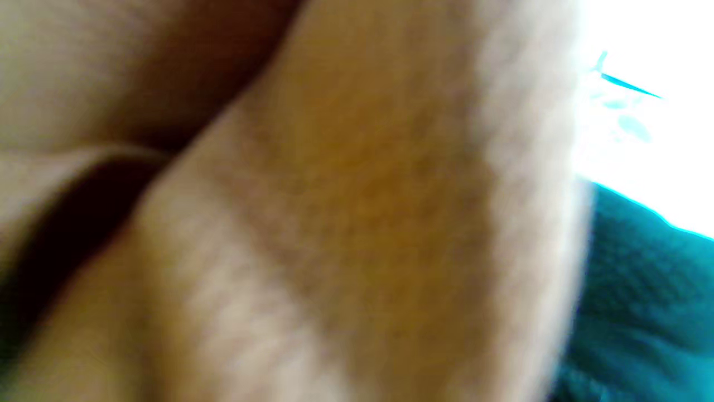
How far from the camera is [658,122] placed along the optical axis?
0.740 metres

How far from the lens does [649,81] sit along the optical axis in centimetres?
80.0

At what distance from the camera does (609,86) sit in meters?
0.821

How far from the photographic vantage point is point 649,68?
78.2 centimetres

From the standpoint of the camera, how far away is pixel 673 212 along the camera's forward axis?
2.022 ft

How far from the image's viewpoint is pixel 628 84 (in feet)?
2.718

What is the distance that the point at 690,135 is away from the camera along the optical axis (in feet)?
2.320

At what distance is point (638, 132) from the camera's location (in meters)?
0.731
